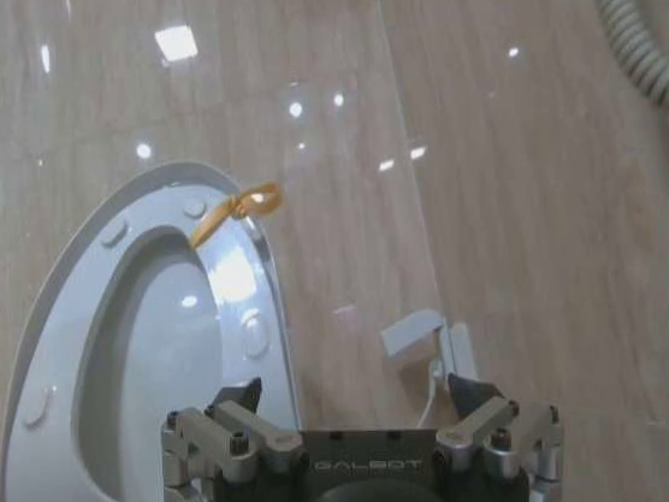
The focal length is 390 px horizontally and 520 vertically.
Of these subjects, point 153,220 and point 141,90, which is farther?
point 141,90

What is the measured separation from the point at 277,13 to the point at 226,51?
0.487 feet

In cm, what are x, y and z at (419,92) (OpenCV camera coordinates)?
(16.6, -23.2, 76.7)

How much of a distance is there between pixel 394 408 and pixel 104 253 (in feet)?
1.97

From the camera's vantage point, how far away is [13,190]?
94.5cm

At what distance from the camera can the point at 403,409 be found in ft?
2.75

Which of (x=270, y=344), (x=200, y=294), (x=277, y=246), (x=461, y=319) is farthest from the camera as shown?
(x=277, y=246)

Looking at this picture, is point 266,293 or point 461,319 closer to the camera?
point 266,293

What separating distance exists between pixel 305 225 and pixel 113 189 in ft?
1.52

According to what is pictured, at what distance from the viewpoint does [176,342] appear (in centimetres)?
59.5

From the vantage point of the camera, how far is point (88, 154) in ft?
3.16

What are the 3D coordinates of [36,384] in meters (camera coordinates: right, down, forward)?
(-0.425, 0.143, 0.555)

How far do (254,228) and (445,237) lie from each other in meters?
0.37

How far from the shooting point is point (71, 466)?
1.599 ft

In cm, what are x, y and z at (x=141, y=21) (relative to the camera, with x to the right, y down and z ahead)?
(-49.3, -44.0, 101.8)

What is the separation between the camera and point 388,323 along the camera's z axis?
0.88 meters

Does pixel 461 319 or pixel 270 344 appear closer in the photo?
pixel 270 344

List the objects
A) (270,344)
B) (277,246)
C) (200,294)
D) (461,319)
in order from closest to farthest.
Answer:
(270,344) < (200,294) < (461,319) < (277,246)

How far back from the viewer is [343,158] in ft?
3.11

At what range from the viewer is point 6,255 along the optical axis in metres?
0.91

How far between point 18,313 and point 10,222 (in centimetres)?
17.5

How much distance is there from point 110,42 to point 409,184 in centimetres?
80.1

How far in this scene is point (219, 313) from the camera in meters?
0.54
